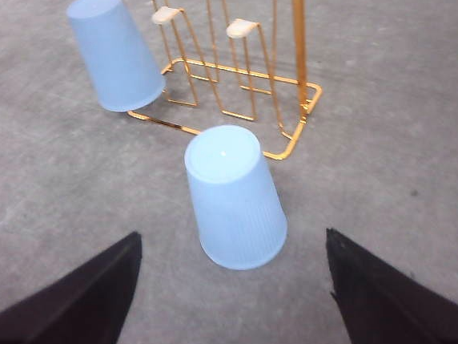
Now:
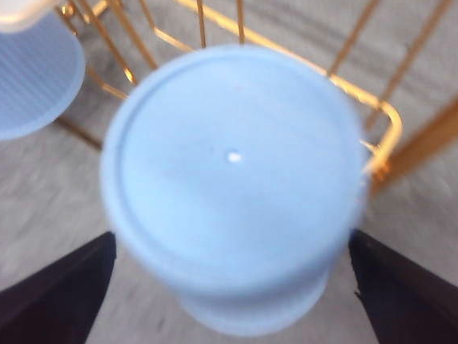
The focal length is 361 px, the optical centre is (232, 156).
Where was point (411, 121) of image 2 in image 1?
[326, 88]
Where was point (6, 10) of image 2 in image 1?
[160, 19]
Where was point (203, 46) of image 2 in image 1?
[217, 78]
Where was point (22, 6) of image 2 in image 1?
[164, 17]
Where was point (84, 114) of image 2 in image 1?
[159, 113]
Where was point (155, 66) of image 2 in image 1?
[194, 88]
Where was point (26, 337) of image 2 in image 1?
on the gripper
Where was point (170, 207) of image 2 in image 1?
moved
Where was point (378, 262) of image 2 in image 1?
on the gripper
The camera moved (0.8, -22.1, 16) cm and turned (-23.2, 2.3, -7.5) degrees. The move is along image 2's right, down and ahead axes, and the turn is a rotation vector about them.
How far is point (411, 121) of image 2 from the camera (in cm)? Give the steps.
In image 1: (326, 88)
Lens distortion: small
Corrected for the turn = (326, 88) rotated by (23.2, -2.3, 7.5) degrees = (345, -68)
Disparity in y = -68 - 121 = -189 px
Pixels from centre = -68 - 156 = -224 px
Depth = (focal length × move down - pixels from centre × move ahead) / disparity = (361 × (-22.1) - (-224) × 16) / (-189) = (-7978.1 - (-3584)) / (-189) = -4394.1 / (-189) = 23.2 cm
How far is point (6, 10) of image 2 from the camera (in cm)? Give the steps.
In image 1: (160, 19)
Lens distortion: small
Corrected for the turn = (160, 19) rotated by (23.2, -2.3, 7.5) degrees = (156, -208)
Disparity in y = -208 - 10 = -218 px
Pixels from centre = -208 - 156 = -364 px
Depth = (focal length × move down - pixels from centre × move ahead) / disparity = (361 × (-22.1) - (-364) × 16) / (-218) = (-7978.1 - (-5824)) / (-218) = -2154.1 / (-218) = 9.9 cm
